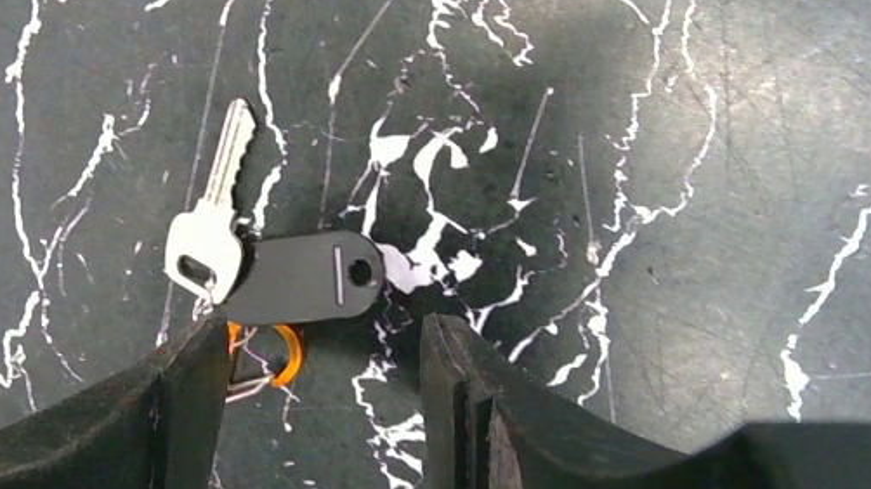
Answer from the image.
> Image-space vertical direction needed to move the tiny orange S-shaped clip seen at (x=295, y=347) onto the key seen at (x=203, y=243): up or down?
up
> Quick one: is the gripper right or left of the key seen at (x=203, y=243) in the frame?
right
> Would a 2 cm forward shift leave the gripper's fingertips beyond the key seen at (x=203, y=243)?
No.
